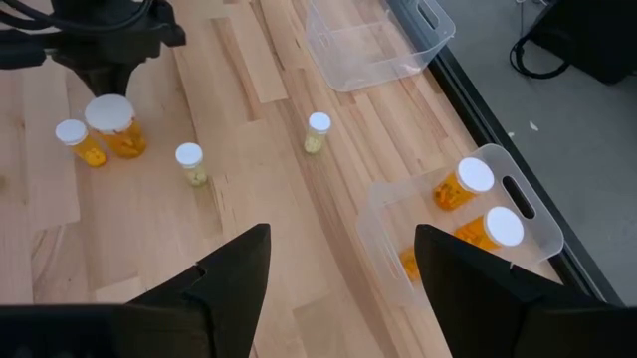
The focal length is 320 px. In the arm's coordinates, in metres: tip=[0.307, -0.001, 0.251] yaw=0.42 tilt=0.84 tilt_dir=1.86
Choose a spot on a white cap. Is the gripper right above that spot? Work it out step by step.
White cap: pixel (503, 224)
Where the gripper would land: (289, 312)
Gap right in the picture ≈ 0.228 m
Gap up in the picture ≈ 0.088 m
Picture right, in the arm's axes = (cos(yaw), sin(yaw)) = (cos(0.42), sin(0.42)) = (0.913, 0.408)
Picture up, in the arm's axes = (-sin(yaw), cos(yaw)) = (-0.408, 0.913)
Move = gap right × picture right + gap up × picture up = 0.228 × (0.913, 0.408) + 0.088 × (-0.408, 0.913) = (0.172, 0.173) m
Goal = tip + move = (0.307, -0.001) + (0.172, 0.173) = (0.479, 0.172) m
Distance to move = √(0.172² + 0.173²) = 0.244 m
Lined up (within 0.02 m)? 0.244 ≥ 0.02, so no
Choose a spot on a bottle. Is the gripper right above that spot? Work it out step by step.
Bottle: pixel (72, 132)
Where the gripper would land: (289, 312)
Gap right in the picture ≈ -0.230 m
Gap up in the picture ≈ 0.156 m
Picture right, in the arm's axes = (cos(yaw), sin(yaw)) = (cos(0.42), sin(0.42)) = (0.913, 0.408)
Picture up, in the arm's axes = (-sin(yaw), cos(yaw)) = (-0.408, 0.913)
Move = gap right × picture right + gap up × picture up = -0.230 × (0.913, 0.408) + 0.156 × (-0.408, 0.913) = (-0.274, 0.049) m
Goal = tip + move = (0.307, -0.001) + (-0.274, 0.049) = (0.033, 0.048) m
Distance to move = √((-0.274)² + 0.049²) = 0.278 m
Lined up (within 0.02 m)? 0.278 ≥ 0.02, so no
